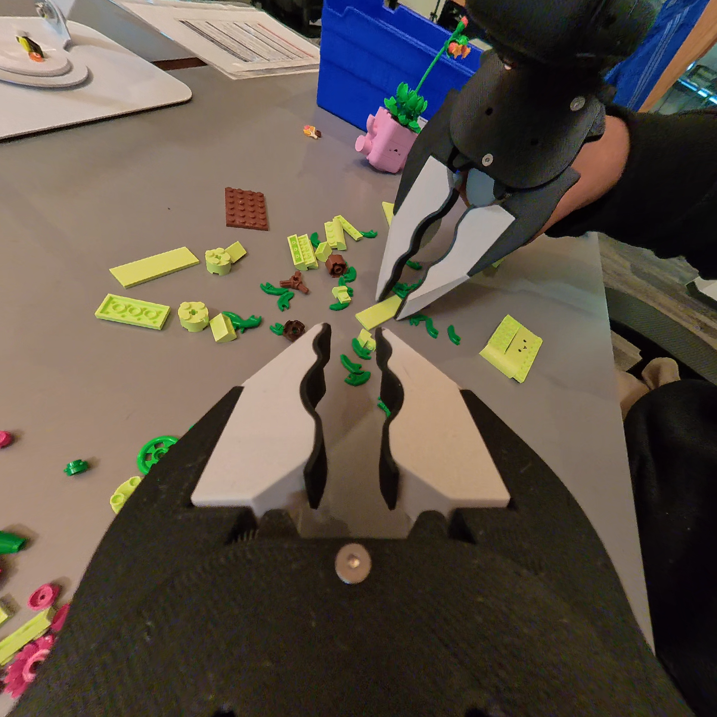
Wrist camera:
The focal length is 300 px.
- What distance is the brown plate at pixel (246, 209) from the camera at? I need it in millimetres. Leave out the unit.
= 253
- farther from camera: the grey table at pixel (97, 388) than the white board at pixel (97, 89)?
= Nope
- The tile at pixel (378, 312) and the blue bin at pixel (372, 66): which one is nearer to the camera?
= tile
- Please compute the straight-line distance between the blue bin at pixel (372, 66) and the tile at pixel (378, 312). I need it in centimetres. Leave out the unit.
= 34
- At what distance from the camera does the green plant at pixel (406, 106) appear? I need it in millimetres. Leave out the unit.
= 317
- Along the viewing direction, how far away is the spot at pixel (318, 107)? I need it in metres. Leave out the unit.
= 0.42
